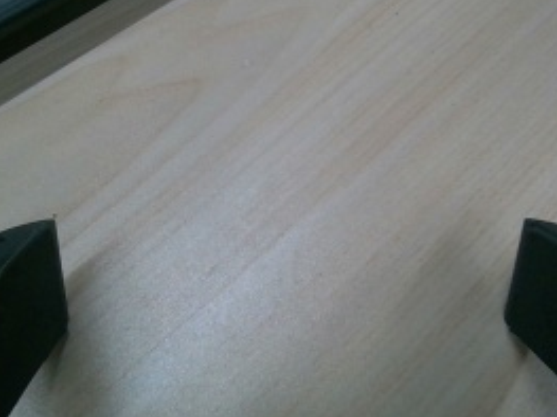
estimated depth of the wooden table at (299,164) (cm): 15.0
